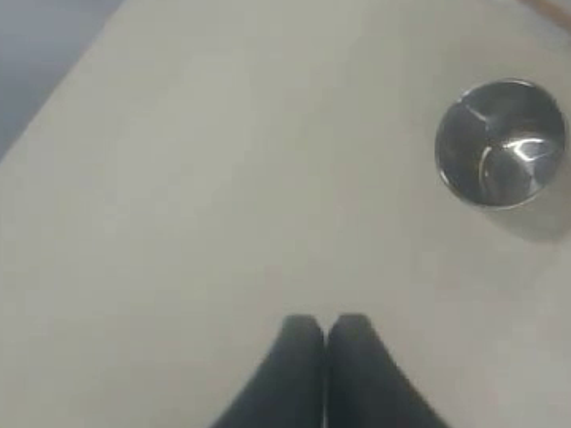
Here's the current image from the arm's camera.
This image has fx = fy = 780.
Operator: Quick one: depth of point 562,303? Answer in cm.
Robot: 36.7 centimeters
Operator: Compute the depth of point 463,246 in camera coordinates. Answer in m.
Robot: 0.390 meters
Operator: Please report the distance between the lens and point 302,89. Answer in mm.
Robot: 462 millimeters
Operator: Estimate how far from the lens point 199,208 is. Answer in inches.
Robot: 18.0 inches
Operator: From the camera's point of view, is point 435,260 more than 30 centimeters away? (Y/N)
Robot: Y
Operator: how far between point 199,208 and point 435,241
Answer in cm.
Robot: 14.2 centimeters
